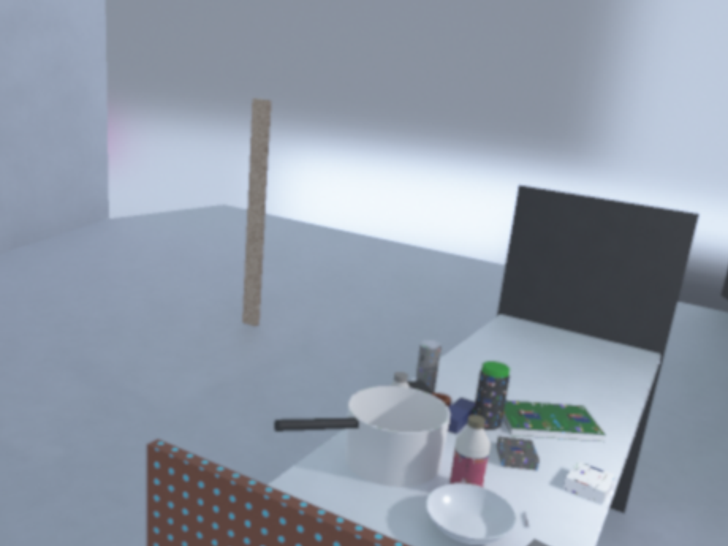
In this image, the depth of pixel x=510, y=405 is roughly 155 cm.
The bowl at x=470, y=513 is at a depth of 113 cm.
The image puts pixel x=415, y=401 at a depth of 136 cm.
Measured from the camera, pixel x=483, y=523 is 111 cm away.
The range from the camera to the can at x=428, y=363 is 156 cm.
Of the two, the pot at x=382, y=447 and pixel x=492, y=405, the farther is pixel x=492, y=405.
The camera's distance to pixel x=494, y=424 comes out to 144 cm.
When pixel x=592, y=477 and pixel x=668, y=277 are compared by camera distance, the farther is pixel x=668, y=277.
